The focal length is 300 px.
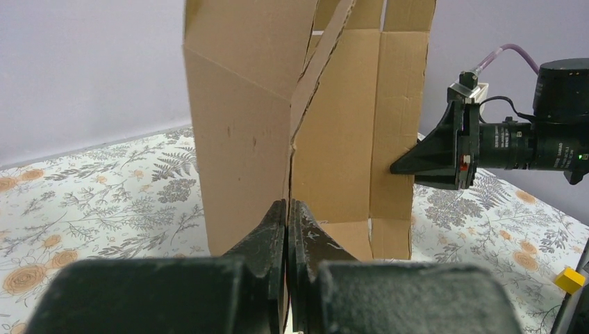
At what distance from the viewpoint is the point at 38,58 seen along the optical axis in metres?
0.467

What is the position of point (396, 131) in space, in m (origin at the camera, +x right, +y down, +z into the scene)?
(0.133, -0.050, 0.392)

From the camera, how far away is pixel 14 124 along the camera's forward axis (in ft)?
1.621

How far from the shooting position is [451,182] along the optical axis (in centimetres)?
38.1

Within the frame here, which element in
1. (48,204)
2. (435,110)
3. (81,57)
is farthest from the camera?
(435,110)

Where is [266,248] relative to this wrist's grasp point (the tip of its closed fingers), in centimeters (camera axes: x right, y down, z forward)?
(-0.6, 0.3, -6.4)

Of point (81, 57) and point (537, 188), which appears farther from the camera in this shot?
point (537, 188)

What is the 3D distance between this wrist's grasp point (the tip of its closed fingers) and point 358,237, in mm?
296

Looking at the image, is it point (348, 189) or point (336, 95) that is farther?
point (348, 189)

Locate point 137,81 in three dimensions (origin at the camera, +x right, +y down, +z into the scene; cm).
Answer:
(-31.0, -17.5, 58.1)

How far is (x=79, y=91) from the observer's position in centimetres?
52.7

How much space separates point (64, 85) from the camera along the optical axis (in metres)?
0.508

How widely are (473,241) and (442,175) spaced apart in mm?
236

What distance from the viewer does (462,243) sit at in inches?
20.44

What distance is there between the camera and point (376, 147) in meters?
0.400

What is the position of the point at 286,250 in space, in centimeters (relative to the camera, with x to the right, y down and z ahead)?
(-0.3, 2.4, 8.9)

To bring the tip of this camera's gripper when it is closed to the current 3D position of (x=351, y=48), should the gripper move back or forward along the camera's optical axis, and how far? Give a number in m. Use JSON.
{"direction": "forward", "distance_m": 0.195}

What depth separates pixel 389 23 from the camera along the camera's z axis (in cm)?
34.1

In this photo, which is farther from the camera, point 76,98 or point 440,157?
point 76,98

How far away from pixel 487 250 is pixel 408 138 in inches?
11.14

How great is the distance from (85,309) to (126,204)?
51.0 centimetres

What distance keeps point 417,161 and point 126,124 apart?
0.565 metres

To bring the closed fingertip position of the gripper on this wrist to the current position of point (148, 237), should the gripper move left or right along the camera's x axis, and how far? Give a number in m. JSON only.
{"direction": "left", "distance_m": 0.211}

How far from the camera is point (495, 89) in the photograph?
2.249 feet

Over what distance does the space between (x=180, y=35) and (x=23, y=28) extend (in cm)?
23.6

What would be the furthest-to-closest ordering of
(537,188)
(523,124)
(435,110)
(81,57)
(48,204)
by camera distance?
(435,110) > (537,188) > (81,57) > (48,204) > (523,124)
